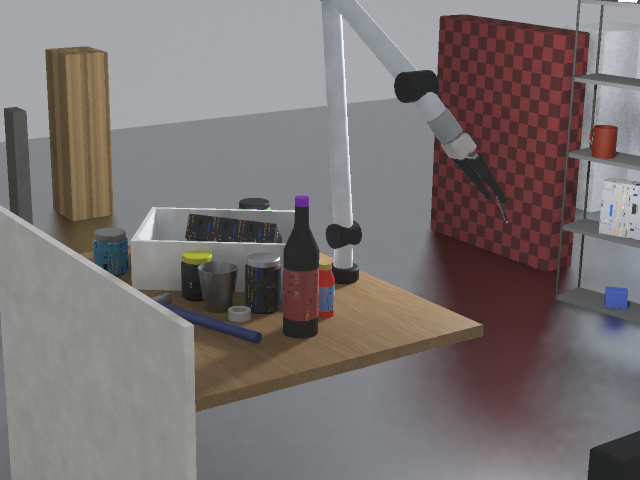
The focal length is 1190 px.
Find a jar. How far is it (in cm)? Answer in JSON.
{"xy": [111, 250], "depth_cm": 286.6}
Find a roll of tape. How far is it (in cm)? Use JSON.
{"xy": [239, 313], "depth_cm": 260.9}
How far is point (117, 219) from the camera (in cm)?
558.9
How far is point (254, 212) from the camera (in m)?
3.04
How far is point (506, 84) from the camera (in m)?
4.95
